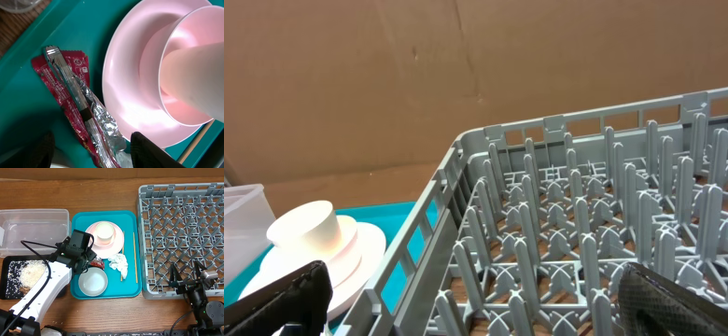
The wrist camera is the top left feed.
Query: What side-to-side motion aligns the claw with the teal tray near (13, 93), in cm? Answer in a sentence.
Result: Seen from the wrist camera, the teal tray near (13, 93) is offset from the fingertips by 7.5cm left.
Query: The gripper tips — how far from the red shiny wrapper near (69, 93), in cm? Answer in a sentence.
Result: Right now, the red shiny wrapper near (69, 93) is 5.3cm from the gripper tips.
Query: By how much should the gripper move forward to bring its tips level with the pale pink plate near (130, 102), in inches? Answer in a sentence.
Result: Counting only the direction the gripper points, the pale pink plate near (130, 102) is ahead of the jaw tips by 3.3in.
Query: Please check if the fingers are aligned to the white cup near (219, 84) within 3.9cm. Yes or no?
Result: No.
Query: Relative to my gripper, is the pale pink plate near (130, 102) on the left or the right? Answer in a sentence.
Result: Measured against the claw, the pale pink plate near (130, 102) lies right.
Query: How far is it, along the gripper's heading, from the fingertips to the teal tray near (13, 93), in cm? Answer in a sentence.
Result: The approach-axis offset between the TCP and the teal tray near (13, 93) is 5.5cm.
